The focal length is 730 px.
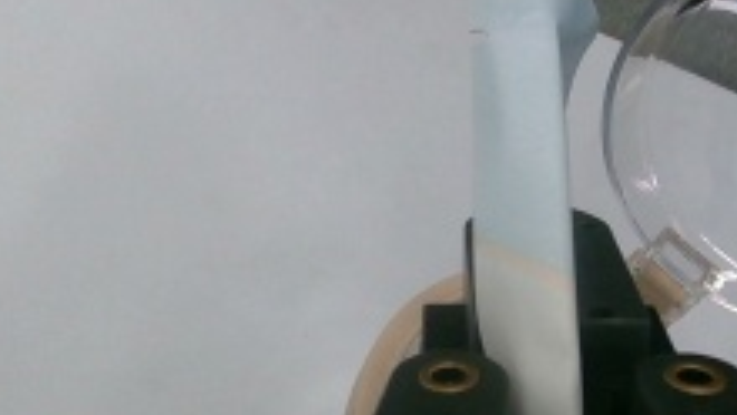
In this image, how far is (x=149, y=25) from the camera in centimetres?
31.0

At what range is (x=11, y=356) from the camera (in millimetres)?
231

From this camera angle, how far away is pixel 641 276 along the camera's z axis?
0.544 feet

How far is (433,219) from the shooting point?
0.28 m

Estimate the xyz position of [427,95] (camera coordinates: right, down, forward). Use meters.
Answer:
(0.026, -0.048, 0.317)

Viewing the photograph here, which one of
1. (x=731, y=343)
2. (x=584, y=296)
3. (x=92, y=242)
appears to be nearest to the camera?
(x=584, y=296)

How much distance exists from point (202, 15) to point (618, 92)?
0.21 m

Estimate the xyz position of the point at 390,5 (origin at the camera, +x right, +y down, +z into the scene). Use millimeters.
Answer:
(11, -91, 342)

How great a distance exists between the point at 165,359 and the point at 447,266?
10.4 centimetres

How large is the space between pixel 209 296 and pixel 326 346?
42 millimetres

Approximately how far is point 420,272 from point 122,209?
0.10 m

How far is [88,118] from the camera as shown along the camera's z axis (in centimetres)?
28.1

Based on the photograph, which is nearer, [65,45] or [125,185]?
[125,185]

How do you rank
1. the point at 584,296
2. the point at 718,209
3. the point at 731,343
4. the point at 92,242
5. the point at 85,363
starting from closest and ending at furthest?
the point at 584,296 → the point at 85,363 → the point at 92,242 → the point at 731,343 → the point at 718,209

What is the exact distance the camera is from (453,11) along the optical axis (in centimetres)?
34.9

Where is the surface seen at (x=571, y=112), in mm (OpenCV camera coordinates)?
(94, -44, 332)

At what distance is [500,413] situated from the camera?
2.79 inches

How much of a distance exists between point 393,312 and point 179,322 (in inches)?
2.81

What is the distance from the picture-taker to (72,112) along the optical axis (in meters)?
0.28

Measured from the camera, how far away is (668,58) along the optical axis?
145mm

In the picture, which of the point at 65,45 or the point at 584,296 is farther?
the point at 65,45

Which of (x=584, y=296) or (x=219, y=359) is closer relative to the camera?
(x=584, y=296)

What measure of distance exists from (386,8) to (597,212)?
13.3 cm
